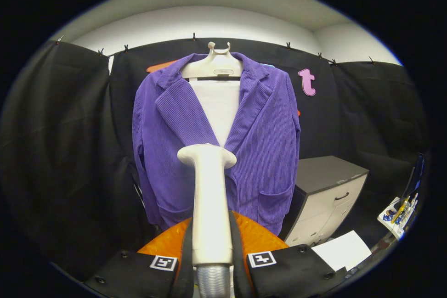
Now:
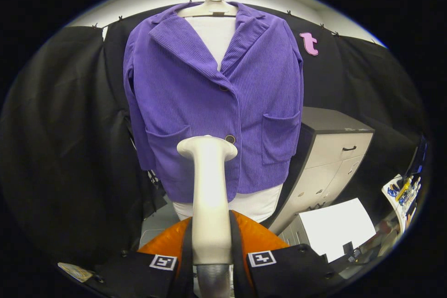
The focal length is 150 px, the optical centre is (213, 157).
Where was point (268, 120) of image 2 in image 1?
[263, 195]
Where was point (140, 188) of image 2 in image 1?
[141, 229]
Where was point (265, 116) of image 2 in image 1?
[261, 193]
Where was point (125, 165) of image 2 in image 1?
[128, 208]
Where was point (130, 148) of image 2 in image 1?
[133, 194]
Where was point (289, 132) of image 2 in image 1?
[282, 201]
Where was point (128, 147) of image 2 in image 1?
[131, 192]
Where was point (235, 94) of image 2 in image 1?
[234, 179]
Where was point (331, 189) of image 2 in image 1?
[326, 228]
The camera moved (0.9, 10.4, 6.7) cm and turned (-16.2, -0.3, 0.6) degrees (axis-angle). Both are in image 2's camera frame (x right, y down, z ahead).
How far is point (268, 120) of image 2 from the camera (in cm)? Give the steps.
Match in image 1: (263, 195)
Lens distortion: too large to triangulate
Depth by eye ≈ 31.6 cm
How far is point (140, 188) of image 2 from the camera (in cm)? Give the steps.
Match in image 1: (141, 229)
Lens distortion: too large to triangulate
Depth by eye ≈ 118.7 cm
